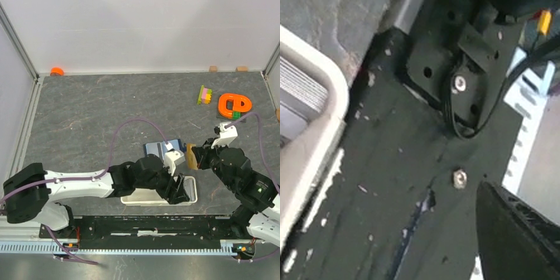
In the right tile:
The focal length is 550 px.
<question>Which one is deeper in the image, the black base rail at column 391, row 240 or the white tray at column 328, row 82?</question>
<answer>the black base rail</answer>
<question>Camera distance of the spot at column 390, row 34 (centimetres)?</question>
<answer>30.2 cm</answer>
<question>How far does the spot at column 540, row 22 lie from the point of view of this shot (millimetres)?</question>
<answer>380 mm</answer>
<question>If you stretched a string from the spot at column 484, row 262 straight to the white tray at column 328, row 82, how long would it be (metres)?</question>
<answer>0.100 m</answer>
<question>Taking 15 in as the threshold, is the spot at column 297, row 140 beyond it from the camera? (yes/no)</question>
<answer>no</answer>
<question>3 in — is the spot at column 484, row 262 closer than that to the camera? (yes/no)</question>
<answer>no</answer>
